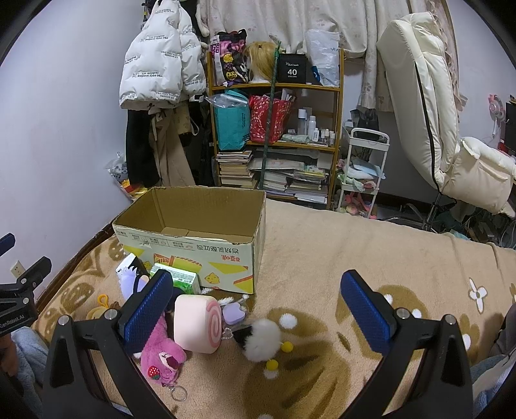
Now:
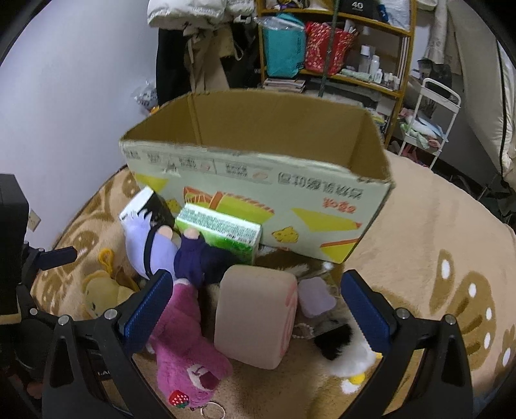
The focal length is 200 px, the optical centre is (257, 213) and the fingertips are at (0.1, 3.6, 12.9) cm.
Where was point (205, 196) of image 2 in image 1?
[165, 258]
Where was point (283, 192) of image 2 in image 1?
[202, 254]
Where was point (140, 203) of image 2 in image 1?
[128, 263]
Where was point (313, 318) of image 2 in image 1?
[232, 324]
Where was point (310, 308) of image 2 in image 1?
[229, 318]
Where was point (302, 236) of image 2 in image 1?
[221, 278]
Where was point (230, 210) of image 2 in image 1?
[179, 266]
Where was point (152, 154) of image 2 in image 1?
[135, 235]
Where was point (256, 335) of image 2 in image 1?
[194, 330]
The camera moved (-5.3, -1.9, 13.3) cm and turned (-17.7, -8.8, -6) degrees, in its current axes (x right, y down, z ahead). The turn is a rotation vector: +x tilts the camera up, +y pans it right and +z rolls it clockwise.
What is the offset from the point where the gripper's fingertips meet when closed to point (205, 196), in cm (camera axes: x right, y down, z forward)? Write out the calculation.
Same point in image 1: (165, 258)
Lens distortion: small
Without the rotation = (165, 258) rotated by (17.7, 8.8, 6) degrees = (200, 187)
Disparity in y = 187 − 196 = -9 px, too small to triangulate
Depth ≈ 17.4 cm
Right of the camera = (x − centre x) × depth / focal length = (205 − 257) × 17.4 / 200 = -4.5 cm
Down from the camera = (y − centre y) × depth / focal length = (196 − 213) × 17.4 / 200 = -1.5 cm
Offset = (right, down, depth) − fingertips = (-4.5, -1.5, 17.4) − (0.1, 3.6, 12.9) = (-4.6, -5.1, 4.5) cm
Is that point where the fingertips would close? no
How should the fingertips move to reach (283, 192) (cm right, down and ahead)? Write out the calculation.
Same point in image 1: (202, 254)
Lens distortion: too large to triangulate
Depth ≈ 13.9 cm
Right of the camera = (x − centre x) × depth / focal length = (283 − 257) × 13.9 / 200 = 1.8 cm
Down from the camera = (y − centre y) × depth / focal length = (192 − 213) × 13.9 / 200 = -1.5 cm
Offset = (right, down, depth) − fingertips = (1.8, -1.5, 13.9) − (0.1, 3.6, 12.9) = (1.7, -5.1, 1.0) cm
Is that point where the fingertips would close? no
